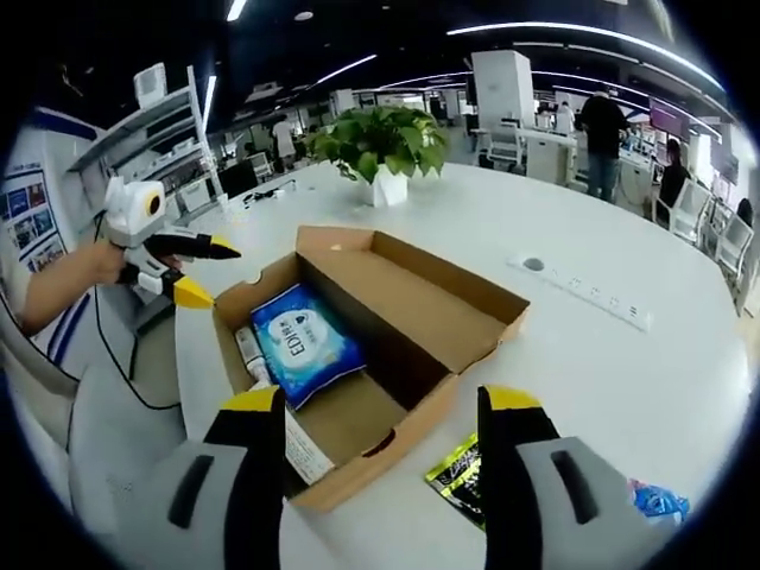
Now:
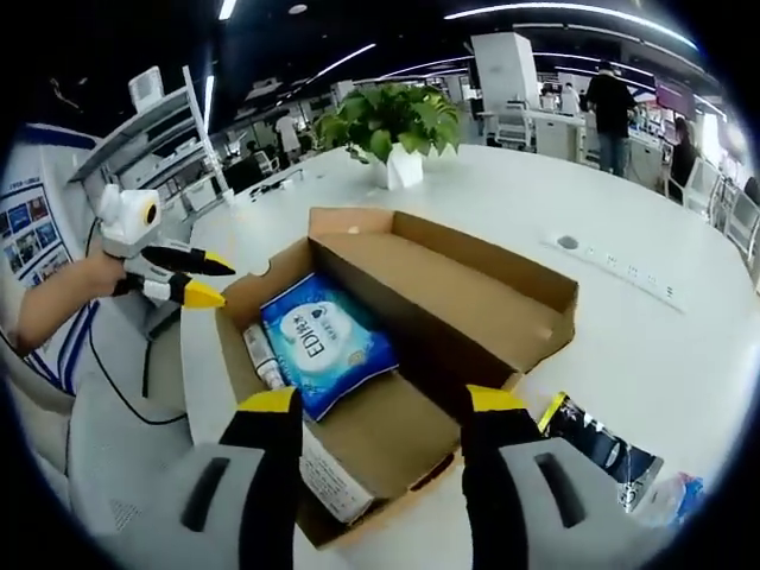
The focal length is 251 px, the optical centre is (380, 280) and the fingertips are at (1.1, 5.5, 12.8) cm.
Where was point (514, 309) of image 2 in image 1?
[467, 322]
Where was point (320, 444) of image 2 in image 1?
[298, 425]
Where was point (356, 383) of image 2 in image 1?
[330, 378]
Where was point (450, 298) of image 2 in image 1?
[409, 312]
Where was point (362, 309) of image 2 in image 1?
[338, 317]
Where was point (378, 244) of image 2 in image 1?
[356, 261]
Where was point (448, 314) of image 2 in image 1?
[405, 325]
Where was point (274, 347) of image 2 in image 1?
[262, 346]
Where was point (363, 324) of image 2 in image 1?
[338, 330]
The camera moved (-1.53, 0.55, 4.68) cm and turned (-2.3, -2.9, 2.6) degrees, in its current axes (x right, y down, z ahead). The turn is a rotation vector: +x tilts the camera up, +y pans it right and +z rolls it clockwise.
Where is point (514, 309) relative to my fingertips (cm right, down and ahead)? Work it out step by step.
Same point in image 1: (467, 322)
Lens distortion: too large to triangulate
Estimated depth ≈ 20.8 cm
Right of the camera ≈ 12.5 cm
Down from the camera ≈ 2.7 cm
From the fingertips = (right, down, depth) − fingertips = (12.5, 2.7, 20.8) − (1.1, 5.5, 12.8) = (11.4, -2.8, 8.0) cm
If I closed now, would that point be between the fingertips? no
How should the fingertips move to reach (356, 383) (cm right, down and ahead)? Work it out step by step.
Same point in image 1: (330, 378)
Lens distortion: too large to triangulate
Estimated depth ≈ 21.6 cm
Right of the camera ≈ -2.2 cm
Down from the camera ≈ 9.4 cm
From the fingertips = (right, down, depth) − fingertips = (-2.2, 9.4, 21.6) − (1.1, 5.5, 12.8) = (-3.3, 3.9, 8.8) cm
If I closed now, would that point be between the fingertips? no
